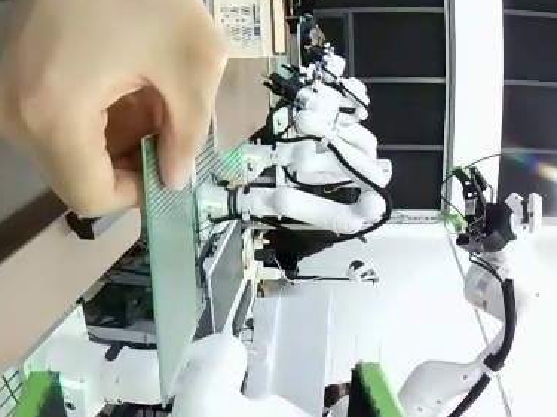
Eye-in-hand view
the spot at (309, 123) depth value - 2.0 meters
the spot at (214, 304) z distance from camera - 2.1 meters
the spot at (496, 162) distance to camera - 6.2 meters
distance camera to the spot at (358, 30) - 6.0 meters
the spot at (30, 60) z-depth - 0.2 meters
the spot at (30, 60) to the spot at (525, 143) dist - 6.7 meters
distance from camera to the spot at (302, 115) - 2.1 meters
